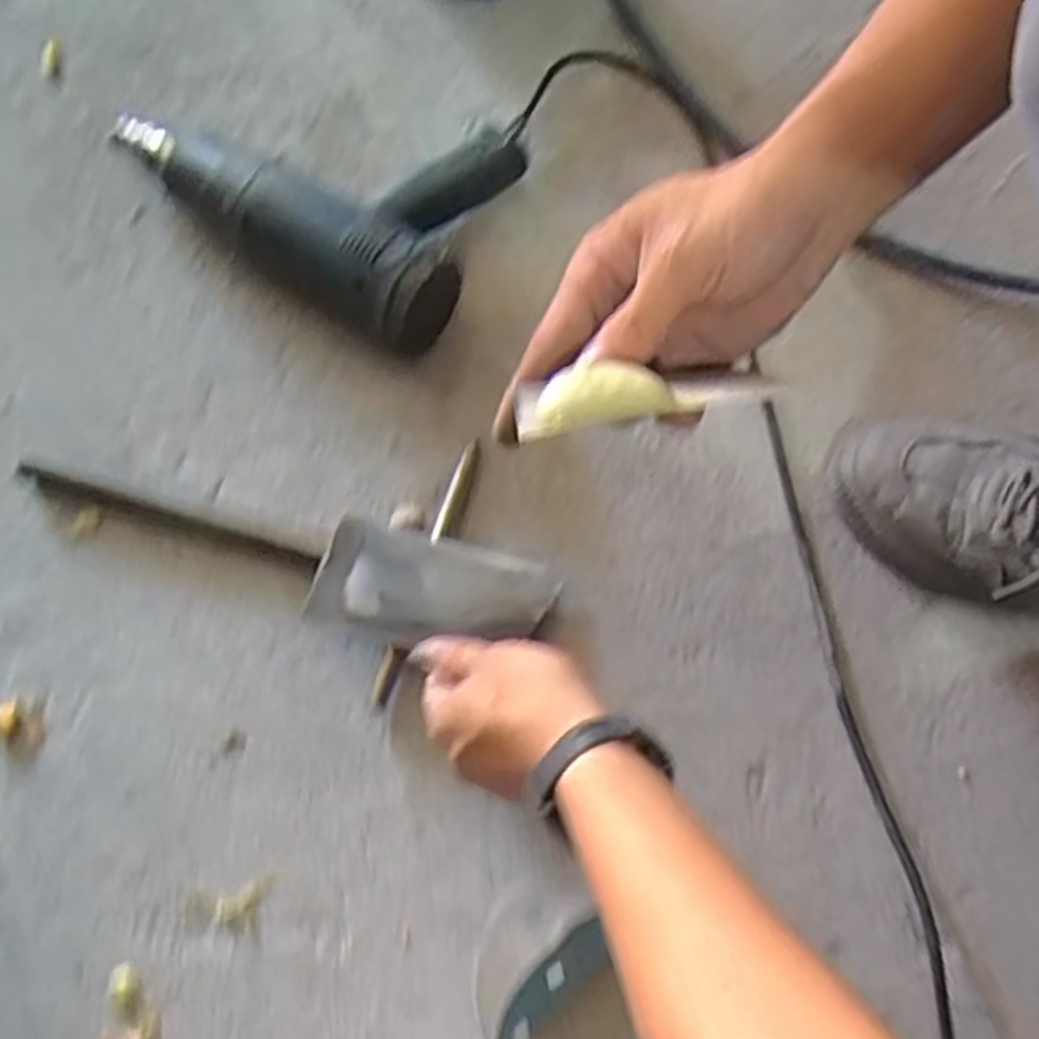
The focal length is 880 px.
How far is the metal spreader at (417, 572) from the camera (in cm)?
53.7
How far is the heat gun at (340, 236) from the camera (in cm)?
63.1
